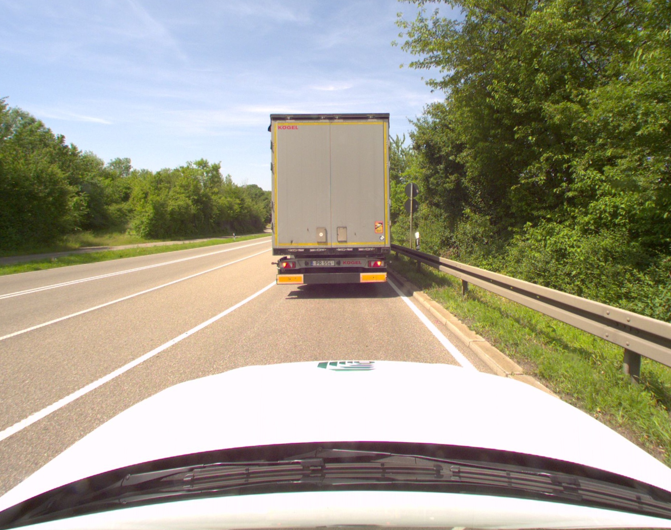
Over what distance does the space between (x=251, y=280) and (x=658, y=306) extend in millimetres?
8921

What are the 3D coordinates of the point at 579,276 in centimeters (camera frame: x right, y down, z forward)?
(475, 21, 684)

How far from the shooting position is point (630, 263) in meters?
5.85

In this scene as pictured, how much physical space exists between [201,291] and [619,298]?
27.8 feet

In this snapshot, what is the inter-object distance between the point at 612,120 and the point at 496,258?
6.62m

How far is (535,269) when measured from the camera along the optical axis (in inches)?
329

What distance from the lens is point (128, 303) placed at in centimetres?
746

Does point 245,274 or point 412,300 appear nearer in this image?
point 412,300

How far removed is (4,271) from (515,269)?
17.3 meters

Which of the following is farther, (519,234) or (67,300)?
(519,234)

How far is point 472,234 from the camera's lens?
12943mm

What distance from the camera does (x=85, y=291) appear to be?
9067mm

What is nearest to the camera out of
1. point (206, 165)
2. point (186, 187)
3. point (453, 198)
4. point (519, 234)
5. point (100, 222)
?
point (519, 234)

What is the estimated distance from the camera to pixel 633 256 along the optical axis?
5910 mm

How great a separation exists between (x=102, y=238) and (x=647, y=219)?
4614 centimetres

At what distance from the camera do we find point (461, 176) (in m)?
13.6

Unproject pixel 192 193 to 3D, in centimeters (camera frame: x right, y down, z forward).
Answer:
(-2181, -1097, 5311)

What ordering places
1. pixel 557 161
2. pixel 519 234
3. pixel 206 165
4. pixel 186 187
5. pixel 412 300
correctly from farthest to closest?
pixel 206 165, pixel 186 187, pixel 519 234, pixel 557 161, pixel 412 300

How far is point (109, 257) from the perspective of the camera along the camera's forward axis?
19618 mm

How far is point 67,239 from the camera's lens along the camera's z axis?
104 feet

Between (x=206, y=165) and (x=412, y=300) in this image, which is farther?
(x=206, y=165)

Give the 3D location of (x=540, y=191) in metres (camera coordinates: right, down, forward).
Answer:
(6.10, -2.17, 10.19)

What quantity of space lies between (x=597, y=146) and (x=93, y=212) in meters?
49.2
